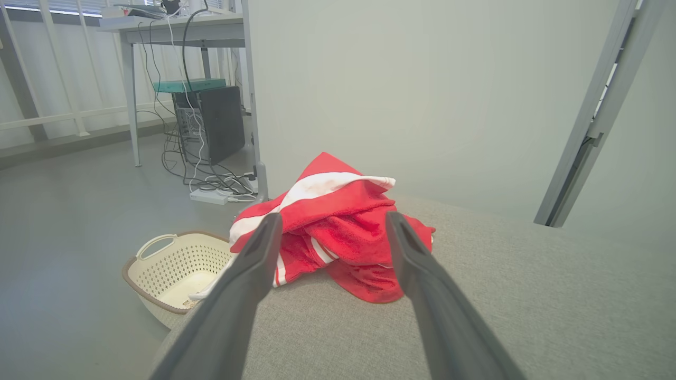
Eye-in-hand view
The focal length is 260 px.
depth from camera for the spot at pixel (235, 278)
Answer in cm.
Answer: Roughly 7.4 cm.
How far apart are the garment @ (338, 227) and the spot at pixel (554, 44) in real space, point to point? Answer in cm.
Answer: About 66.0 cm, straight-line.
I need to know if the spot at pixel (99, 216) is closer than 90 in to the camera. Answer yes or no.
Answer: yes
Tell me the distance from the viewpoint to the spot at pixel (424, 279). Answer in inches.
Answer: About 2.8 in.
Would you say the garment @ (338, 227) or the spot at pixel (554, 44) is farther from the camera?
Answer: The spot at pixel (554, 44) is further away.
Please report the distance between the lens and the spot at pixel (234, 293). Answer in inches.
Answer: About 2.7 in from the camera.
